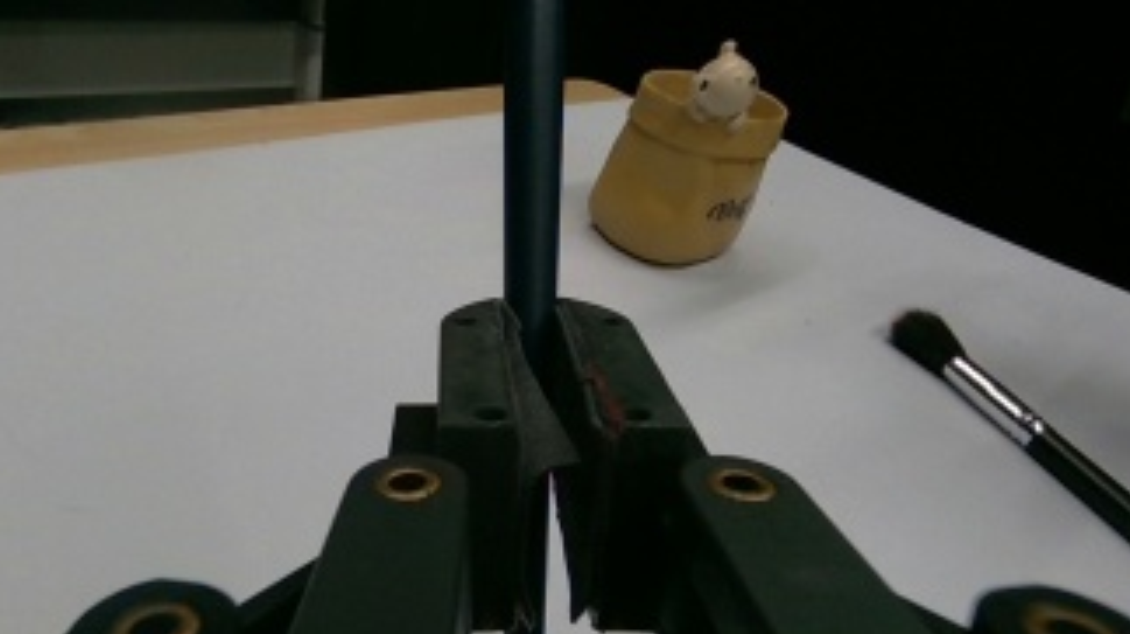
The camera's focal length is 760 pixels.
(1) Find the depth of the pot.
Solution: Looks like 35.3 centimeters.
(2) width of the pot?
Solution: 6.9 centimeters, roughly.
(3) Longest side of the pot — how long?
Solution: around 10.2 centimeters
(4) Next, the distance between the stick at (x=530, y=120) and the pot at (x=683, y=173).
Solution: Straight line: 29.0 centimeters.
